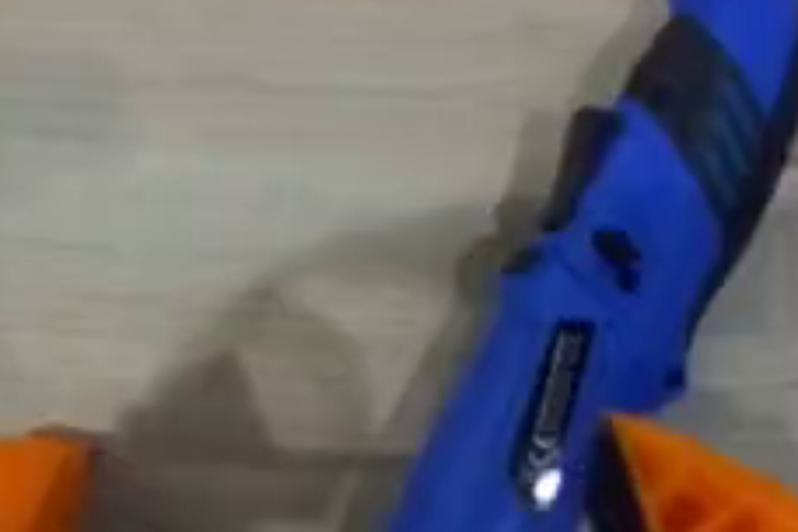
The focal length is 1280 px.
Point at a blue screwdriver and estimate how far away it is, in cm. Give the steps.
Location: (673, 155)
Edge pixels: (498, 303), (679, 387)
Span in the image = √((679 - 498)² + (387 - 303)²) = 200 px
Actual span ≈ 5.1 cm
Depth = focal length · actual span / span in the image = 1280 · 5.1 / 200 = 32.6 cm
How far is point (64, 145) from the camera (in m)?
0.364
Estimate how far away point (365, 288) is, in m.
0.362
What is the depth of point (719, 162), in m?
0.321
